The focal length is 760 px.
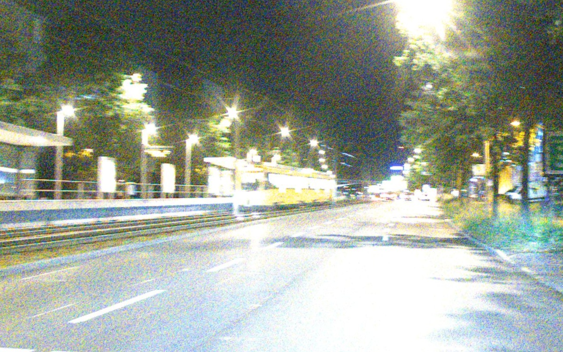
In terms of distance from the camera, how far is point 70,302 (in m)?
10.6

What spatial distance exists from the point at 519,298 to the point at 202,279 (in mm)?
5535

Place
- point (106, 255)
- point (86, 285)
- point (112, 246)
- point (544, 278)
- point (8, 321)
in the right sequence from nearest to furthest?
point (8, 321), point (86, 285), point (544, 278), point (106, 255), point (112, 246)

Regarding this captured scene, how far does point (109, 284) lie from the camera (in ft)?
41.3

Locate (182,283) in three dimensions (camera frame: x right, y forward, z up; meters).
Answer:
(-1.65, 12.84, -1.72)

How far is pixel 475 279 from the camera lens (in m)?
14.4

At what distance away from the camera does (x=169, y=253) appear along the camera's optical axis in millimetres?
18819

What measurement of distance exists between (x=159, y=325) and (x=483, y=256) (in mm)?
12934

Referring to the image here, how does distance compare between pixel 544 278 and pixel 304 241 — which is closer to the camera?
pixel 544 278

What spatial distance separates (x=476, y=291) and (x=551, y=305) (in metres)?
1.75

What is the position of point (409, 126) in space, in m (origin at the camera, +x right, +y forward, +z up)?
(9.17, 53.84, 3.42)

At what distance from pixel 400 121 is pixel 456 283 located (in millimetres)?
43336

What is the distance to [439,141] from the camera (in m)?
53.0

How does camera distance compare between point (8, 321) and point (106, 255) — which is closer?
point (8, 321)

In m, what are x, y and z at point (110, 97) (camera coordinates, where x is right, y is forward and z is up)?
(-13.95, 63.52, 6.10)

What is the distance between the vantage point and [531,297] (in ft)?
38.8

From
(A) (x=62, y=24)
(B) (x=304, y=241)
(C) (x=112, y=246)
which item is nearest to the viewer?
(C) (x=112, y=246)

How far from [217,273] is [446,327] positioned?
6.47m

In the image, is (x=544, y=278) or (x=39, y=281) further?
(x=544, y=278)

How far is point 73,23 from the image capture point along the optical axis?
64.8 m

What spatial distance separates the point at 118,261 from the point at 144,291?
15.7ft

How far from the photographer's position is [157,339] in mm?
8225

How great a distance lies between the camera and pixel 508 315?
391 inches
